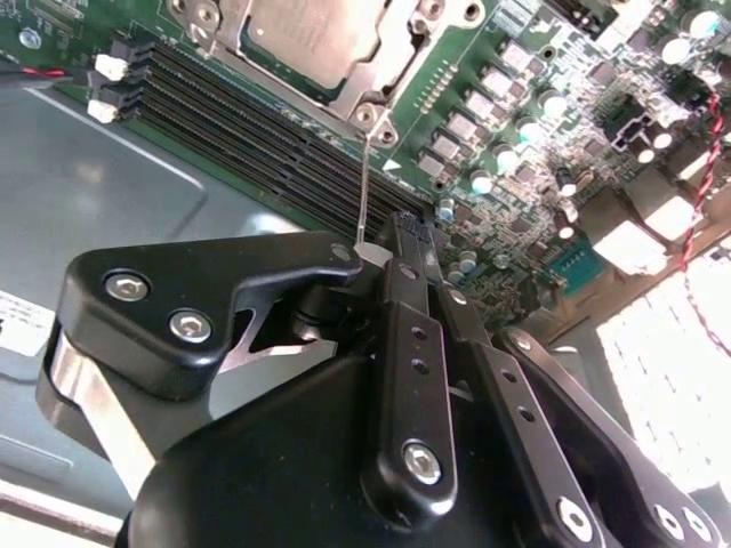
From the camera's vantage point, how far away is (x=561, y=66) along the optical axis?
0.166m

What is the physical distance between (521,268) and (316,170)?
0.366 ft

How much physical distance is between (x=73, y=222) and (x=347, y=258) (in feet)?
0.372

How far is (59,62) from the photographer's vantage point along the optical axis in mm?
191

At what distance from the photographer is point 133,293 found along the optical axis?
7.3 cm

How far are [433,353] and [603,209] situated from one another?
136 mm

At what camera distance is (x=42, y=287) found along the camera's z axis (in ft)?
0.466

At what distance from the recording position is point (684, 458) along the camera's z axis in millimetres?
138

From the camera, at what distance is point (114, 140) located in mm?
201

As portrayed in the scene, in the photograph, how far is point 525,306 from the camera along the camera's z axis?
0.219 meters

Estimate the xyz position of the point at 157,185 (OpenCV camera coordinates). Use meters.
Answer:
(-0.091, -0.038, 0.197)

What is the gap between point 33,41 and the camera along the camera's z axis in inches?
7.31

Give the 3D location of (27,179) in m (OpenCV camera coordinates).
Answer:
(-0.125, -0.034, 0.165)

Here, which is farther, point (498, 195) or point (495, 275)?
point (495, 275)

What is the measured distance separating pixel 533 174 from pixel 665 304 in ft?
0.238

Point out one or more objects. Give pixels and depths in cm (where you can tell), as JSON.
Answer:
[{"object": "thin wire cpu locking lever", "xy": [363, 188]}, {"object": "cpu cover", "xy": [383, 96], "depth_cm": 17.9}]

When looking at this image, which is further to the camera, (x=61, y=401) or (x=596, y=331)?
(x=596, y=331)

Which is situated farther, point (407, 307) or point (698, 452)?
point (698, 452)
